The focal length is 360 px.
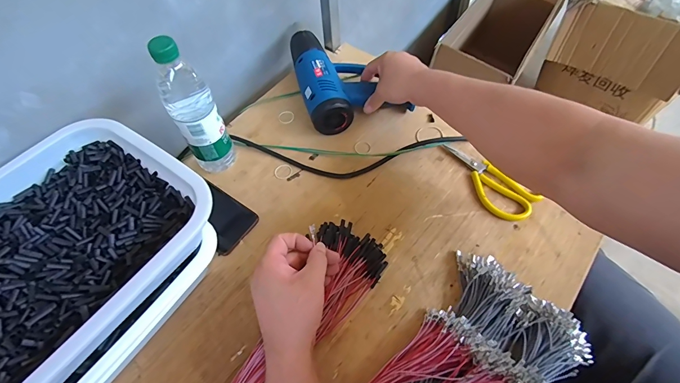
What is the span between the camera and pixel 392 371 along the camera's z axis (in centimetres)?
39.7

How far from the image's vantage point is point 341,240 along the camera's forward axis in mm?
469

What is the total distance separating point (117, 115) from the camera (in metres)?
0.534

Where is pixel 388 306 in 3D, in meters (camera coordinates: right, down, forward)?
(0.064, 0.151, 0.465)

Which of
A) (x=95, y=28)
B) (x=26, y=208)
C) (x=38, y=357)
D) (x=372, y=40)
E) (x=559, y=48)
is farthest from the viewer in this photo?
(x=559, y=48)

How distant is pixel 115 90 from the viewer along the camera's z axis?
0.519 metres

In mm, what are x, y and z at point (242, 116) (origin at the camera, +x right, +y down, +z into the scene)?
(-179, -138, 651)

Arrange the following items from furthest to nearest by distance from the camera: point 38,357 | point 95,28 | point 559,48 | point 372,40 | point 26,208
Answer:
point 559,48 > point 372,40 > point 95,28 > point 26,208 > point 38,357

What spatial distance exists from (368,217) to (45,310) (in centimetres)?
38.6

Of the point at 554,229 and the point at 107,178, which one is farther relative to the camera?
the point at 554,229

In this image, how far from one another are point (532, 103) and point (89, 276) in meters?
0.505

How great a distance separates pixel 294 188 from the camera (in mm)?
569

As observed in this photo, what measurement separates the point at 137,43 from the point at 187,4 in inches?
3.84

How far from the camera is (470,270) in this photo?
47.3 centimetres

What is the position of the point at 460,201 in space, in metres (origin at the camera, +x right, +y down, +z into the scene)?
(0.182, 0.015, 0.539)

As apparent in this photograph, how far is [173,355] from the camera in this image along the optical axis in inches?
17.50

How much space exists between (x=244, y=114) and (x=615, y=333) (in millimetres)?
660

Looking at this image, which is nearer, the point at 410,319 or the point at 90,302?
the point at 90,302

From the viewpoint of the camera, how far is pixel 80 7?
1.484 ft

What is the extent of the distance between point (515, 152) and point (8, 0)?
0.594m

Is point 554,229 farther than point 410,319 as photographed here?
Yes

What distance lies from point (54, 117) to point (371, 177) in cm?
45.0

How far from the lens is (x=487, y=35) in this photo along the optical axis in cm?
149.9
